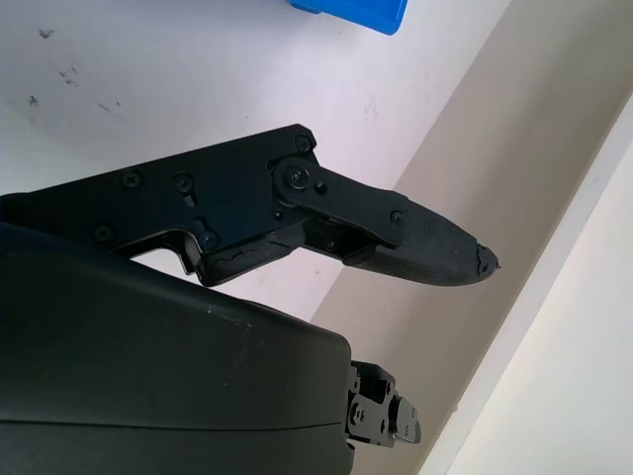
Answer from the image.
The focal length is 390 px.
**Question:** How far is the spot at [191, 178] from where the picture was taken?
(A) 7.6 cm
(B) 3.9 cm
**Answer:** A

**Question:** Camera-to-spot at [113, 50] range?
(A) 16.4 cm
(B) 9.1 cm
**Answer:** A

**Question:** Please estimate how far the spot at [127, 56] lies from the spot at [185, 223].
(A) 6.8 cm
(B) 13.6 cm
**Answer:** B

